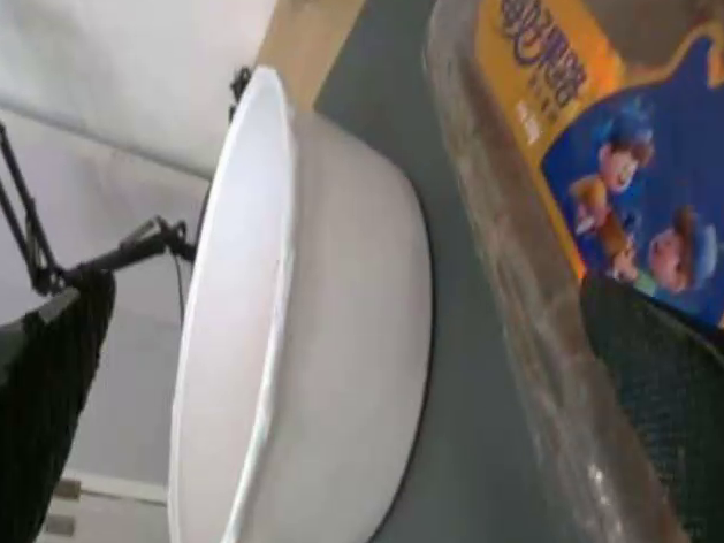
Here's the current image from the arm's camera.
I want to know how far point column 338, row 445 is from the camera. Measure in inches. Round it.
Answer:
10 in
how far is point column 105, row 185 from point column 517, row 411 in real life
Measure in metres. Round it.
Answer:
0.93 m
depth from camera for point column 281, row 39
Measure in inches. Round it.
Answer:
28 in
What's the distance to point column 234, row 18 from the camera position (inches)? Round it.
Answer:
32 in
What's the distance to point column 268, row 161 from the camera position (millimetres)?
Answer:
380 mm
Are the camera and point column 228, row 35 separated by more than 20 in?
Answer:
Yes
